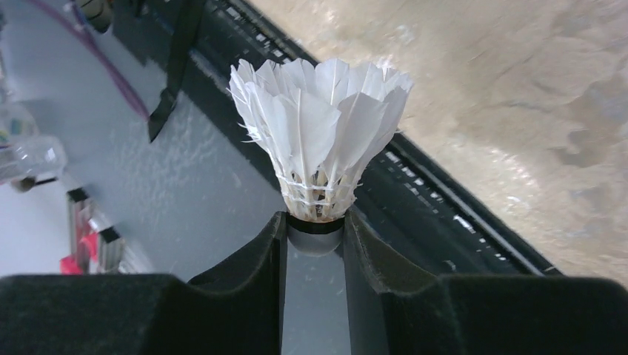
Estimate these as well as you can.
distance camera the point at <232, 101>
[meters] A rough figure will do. It's roughly 0.30 m from the lens.
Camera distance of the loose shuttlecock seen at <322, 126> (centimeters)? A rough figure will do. It's 10 cm away.
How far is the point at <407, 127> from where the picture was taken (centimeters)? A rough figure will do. 23 cm or so.
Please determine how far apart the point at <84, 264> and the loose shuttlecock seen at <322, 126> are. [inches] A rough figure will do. Straight line: 35 in.
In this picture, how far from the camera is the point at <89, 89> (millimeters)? Depth: 460 mm.
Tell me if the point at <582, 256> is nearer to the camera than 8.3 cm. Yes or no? No.
